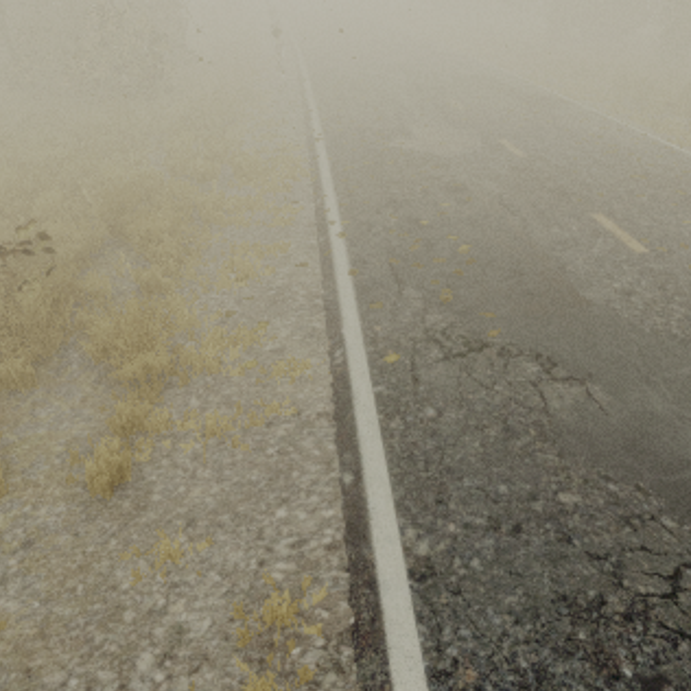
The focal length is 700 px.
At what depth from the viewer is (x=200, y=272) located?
8805mm

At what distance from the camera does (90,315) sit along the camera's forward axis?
741 cm

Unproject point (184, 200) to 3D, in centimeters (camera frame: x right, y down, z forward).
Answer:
(-230, -218, 1065)

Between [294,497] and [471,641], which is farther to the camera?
[294,497]

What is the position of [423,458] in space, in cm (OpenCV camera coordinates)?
(59, 79, 506)

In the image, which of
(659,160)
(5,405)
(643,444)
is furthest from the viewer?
(659,160)

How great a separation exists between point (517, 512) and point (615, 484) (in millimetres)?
728

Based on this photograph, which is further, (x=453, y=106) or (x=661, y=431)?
(x=453, y=106)

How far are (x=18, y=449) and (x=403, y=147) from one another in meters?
9.63

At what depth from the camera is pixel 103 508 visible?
5136mm

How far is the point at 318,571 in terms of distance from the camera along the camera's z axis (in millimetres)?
4415

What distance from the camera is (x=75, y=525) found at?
16.4 feet

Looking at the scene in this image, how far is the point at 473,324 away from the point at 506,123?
32.9ft

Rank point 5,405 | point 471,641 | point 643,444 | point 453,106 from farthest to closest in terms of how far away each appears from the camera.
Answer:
point 453,106 → point 5,405 → point 643,444 → point 471,641

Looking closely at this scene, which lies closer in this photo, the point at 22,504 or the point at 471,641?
the point at 471,641

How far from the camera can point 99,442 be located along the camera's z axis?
19.1 ft

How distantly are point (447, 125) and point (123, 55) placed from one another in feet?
29.5

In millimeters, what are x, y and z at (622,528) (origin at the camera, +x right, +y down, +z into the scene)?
(1727, 1124, 4216)

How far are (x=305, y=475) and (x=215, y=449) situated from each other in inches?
32.1

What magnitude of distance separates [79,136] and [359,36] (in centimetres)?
2475

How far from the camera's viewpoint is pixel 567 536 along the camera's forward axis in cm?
422

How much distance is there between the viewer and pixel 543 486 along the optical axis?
4631 millimetres

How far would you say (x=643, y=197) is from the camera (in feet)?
32.9
